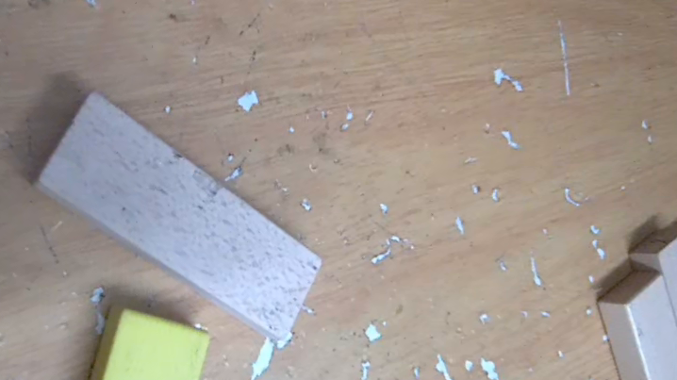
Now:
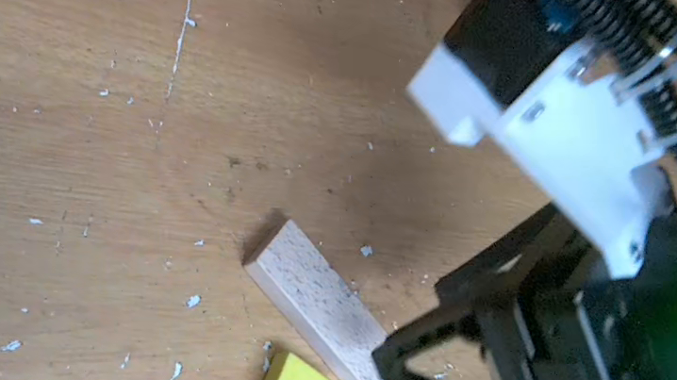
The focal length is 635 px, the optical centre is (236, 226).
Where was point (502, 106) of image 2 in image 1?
moved
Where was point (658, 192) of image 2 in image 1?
moved
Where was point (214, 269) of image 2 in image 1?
out of view
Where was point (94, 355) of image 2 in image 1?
out of view
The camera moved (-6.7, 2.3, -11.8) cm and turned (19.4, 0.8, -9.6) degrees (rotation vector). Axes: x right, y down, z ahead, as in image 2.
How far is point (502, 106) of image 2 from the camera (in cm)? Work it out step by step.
Match in image 1: it moved, so can't triangulate
Depth by eye ≈ 18.5 cm
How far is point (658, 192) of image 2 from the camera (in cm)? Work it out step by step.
Match in image 1: it moved, so can't triangulate
Depth by eye ≈ 19.5 cm
